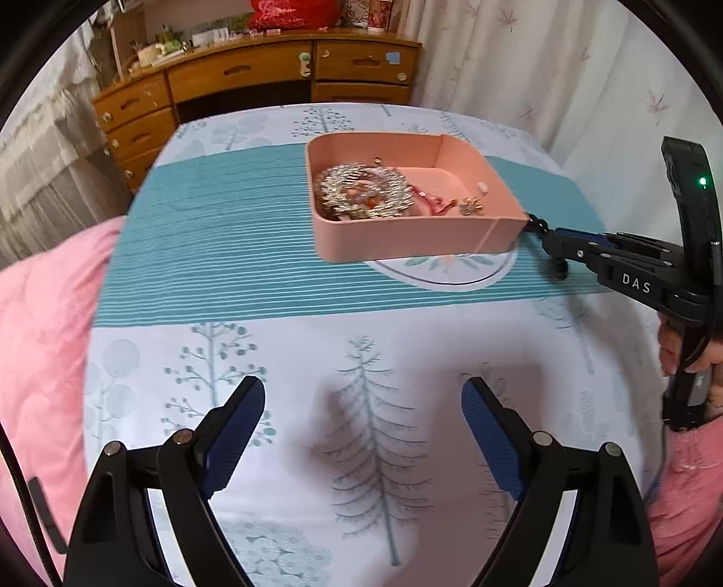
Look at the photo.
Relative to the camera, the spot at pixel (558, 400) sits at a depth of 178 mm.
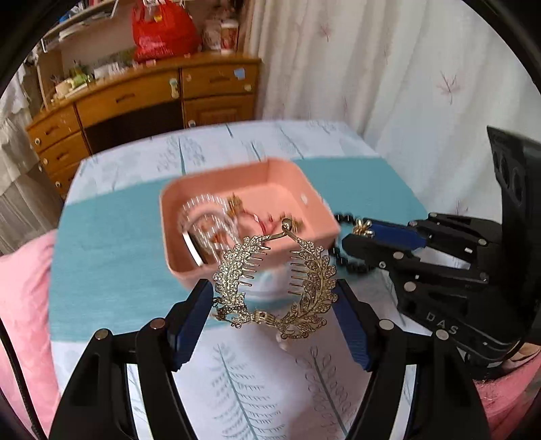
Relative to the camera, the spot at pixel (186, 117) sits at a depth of 794 mm.
